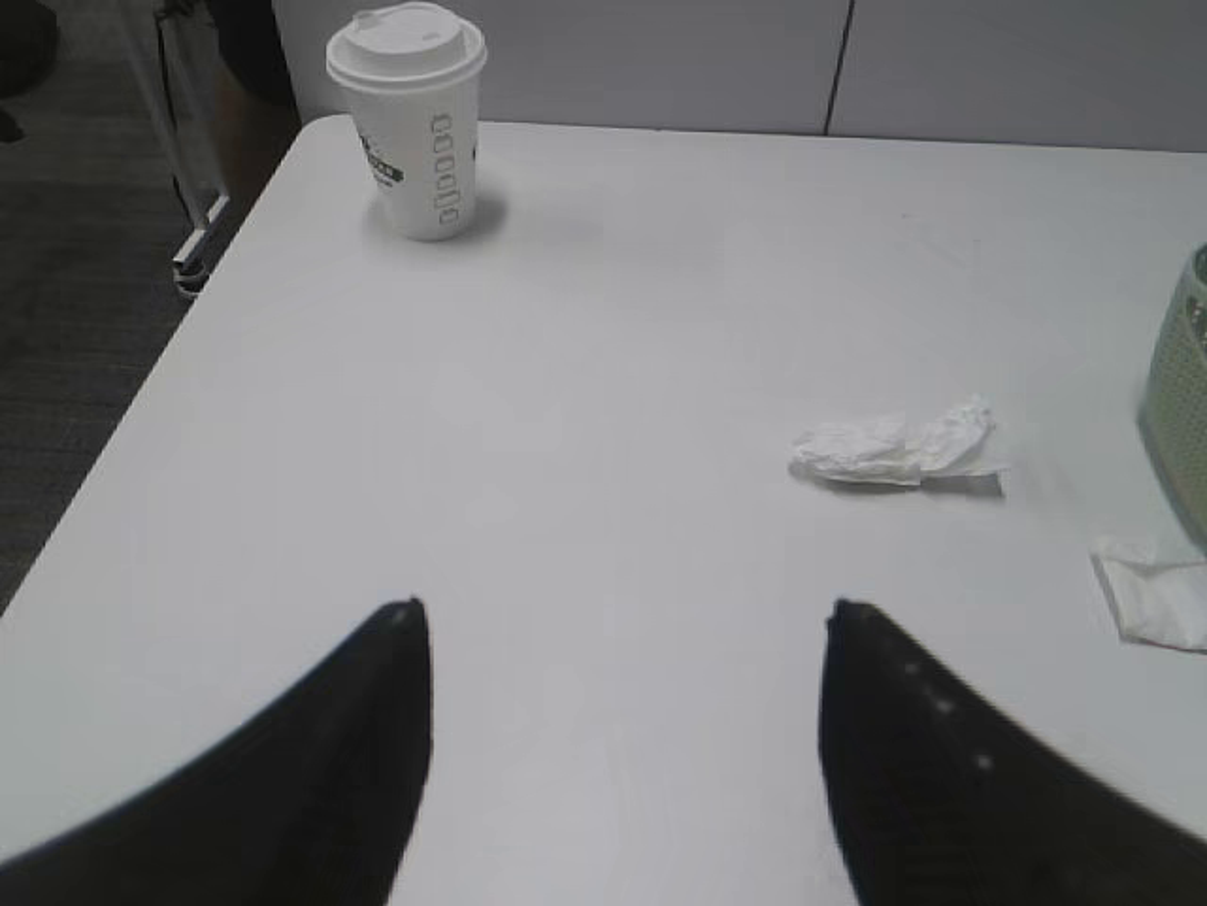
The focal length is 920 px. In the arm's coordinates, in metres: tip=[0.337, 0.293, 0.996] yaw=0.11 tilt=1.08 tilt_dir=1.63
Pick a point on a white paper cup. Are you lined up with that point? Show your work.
White paper cup: at (410, 117)
Going straight down, the gripper lands: below the picture
Gap right in the picture ≈ -0.098 m
Gap up in the picture ≈ 0.405 m
Picture right, in the arm's axes = (cos(yaw), sin(yaw)) = (cos(0.11), sin(0.11)) = (0.994, 0.110)
Picture up, in the arm's axes = (-sin(yaw), cos(yaw)) = (-0.110, 0.994)
Move = gap right * picture right + gap up * picture up = -0.098 * (0.994, 0.110) + 0.405 * (-0.110, 0.994) = (-0.142, 0.392) m
New position = tip + move = (0.337, 0.293) + (-0.142, 0.392) = (0.195, 0.685) m
Distance to move = sqrt((-0.142)^2 + 0.392^2) = 0.417 m
Lined up (within 0.02 m)? 0.417 >= 0.02, so no
